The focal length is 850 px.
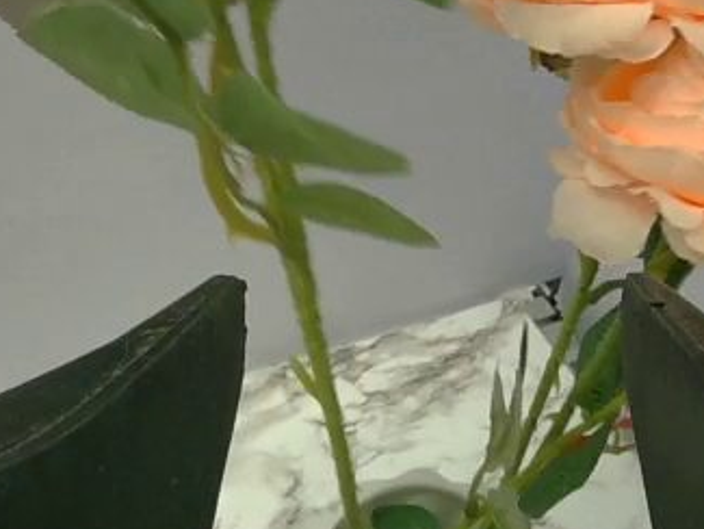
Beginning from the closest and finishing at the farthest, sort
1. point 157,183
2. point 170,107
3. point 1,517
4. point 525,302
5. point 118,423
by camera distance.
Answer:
point 1,517 → point 118,423 → point 170,107 → point 157,183 → point 525,302

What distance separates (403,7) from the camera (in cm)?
47.5

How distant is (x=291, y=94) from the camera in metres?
0.488

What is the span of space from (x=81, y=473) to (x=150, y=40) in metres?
0.103

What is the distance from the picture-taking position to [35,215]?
48.1cm

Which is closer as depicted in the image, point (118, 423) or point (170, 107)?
point (118, 423)

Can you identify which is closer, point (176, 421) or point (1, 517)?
point (1, 517)

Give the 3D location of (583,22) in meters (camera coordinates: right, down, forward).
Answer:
(0.046, -0.048, 0.163)

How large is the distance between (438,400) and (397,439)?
0.141ft

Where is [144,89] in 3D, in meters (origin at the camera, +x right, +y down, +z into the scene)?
(-0.041, -0.035, 0.173)

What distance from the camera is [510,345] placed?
0.641 metres

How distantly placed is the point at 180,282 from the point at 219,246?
0.113 feet

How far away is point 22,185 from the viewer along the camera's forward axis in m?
0.466

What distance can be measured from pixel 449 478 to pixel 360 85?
0.255m

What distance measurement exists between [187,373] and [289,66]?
37.4 cm

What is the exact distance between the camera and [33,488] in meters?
0.082

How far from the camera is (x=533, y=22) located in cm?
16.8

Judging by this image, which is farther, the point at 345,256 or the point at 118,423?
the point at 345,256

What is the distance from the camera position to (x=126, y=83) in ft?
0.567

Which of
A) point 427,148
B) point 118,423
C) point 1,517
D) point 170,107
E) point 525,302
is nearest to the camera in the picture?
point 1,517

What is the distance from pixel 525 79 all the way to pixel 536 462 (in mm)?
375

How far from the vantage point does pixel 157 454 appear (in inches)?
4.40

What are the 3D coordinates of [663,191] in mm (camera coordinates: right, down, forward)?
(66, -15, 172)
